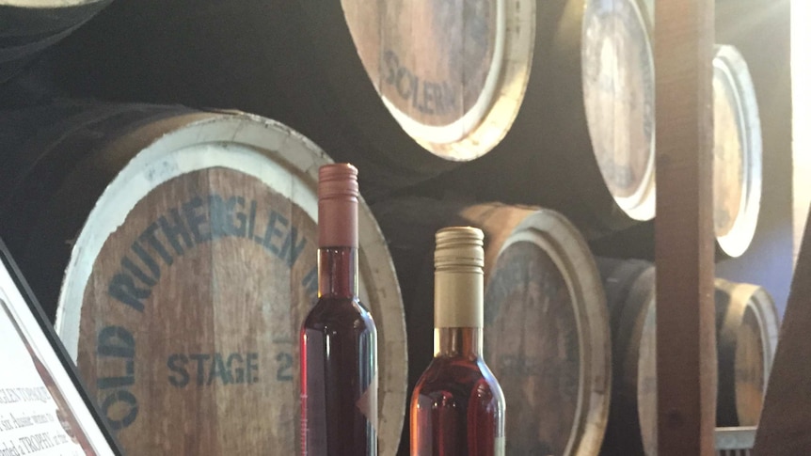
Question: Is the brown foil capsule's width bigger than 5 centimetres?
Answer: no

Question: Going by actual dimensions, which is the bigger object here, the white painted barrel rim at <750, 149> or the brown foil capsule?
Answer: the white painted barrel rim

